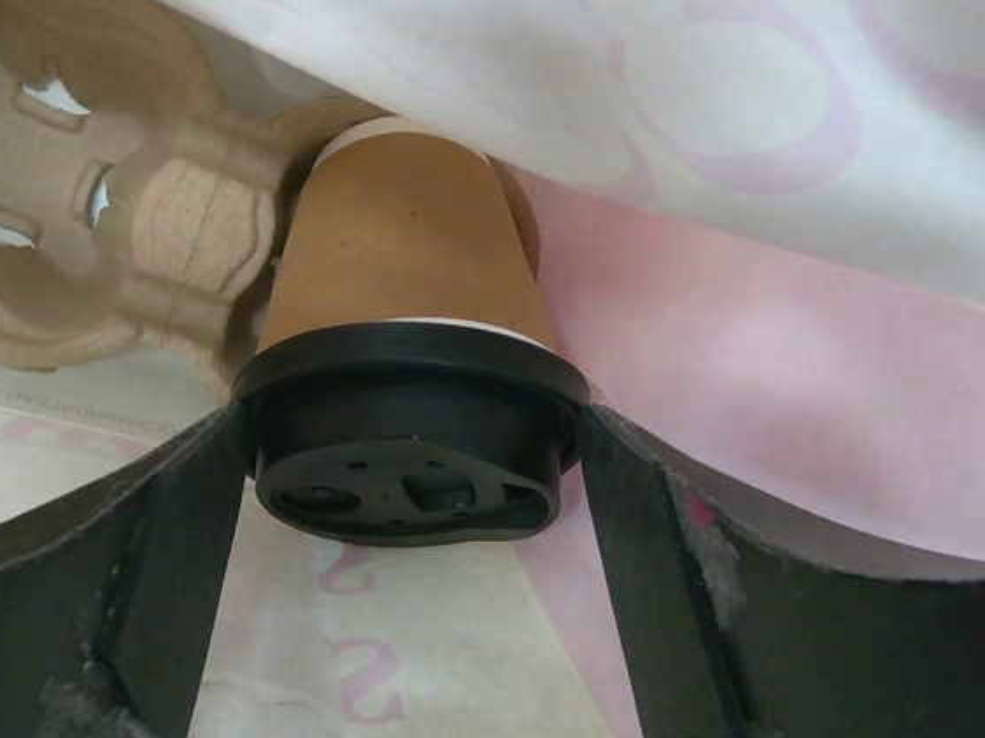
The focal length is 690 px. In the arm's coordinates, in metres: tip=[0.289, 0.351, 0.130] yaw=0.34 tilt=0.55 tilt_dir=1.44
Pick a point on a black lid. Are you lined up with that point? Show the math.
Black lid: at (407, 433)
Where the gripper would land: (412, 418)
Error right in the image ~ -0.006 m
Error up in the image ~ 0.007 m, after correcting for the viewing angle (in raw pixels, the point is below the landing spot)
Image right, in the arm's axes = (cos(yaw), sin(yaw)) = (cos(0.34), sin(0.34)) = (0.943, 0.333)
Image up, in the arm's axes = (-sin(yaw), cos(yaw)) = (-0.333, 0.943)
Move = error right * image right + error up * image up = -0.006 * (0.943, 0.333) + 0.007 * (-0.333, 0.943) = (-0.008, 0.005) m
Target = tip + move = (0.289, 0.351) + (-0.008, 0.005) = (0.281, 0.356) m
Distance to move = sqrt((-0.008)**2 + 0.005**2) = 0.009 m
Lined up (within 0.02 m)? 0.009 < 0.02, so yes
